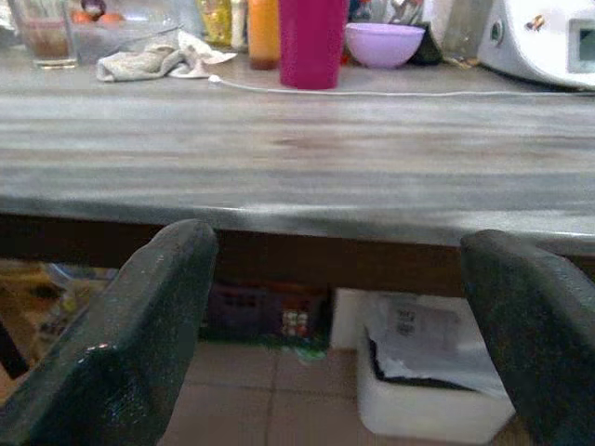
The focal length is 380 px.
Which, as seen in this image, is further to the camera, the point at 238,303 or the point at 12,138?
the point at 238,303

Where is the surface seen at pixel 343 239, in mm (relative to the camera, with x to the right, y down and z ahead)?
(29, 15, 250)

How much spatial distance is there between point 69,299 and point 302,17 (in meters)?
0.701

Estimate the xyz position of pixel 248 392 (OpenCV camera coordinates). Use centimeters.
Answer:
(-12.2, 42.1, 90.1)

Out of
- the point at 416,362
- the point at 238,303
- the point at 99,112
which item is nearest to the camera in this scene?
the point at 99,112

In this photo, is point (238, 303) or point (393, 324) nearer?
point (393, 324)

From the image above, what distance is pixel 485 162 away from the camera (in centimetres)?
30.7

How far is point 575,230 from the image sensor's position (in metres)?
0.232

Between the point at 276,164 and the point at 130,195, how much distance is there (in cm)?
10.5

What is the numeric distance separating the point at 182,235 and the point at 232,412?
2.979 feet

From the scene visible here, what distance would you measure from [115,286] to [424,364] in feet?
2.376

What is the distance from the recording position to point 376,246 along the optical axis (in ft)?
0.827

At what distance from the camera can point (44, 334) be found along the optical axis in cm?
84.7

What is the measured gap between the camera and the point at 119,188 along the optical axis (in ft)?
0.826

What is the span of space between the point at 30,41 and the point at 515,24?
0.728 meters

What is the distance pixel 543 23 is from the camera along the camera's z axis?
58.2cm

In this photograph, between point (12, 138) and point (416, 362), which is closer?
point (12, 138)

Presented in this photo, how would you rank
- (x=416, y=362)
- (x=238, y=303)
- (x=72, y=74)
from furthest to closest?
(x=238, y=303) → (x=416, y=362) → (x=72, y=74)

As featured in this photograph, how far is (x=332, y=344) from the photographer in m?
0.998

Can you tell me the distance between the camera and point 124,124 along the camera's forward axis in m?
0.352

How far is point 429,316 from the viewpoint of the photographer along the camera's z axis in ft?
2.538

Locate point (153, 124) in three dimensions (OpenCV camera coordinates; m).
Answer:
(-0.138, -0.087, 0.357)

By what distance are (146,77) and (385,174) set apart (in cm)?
39.1
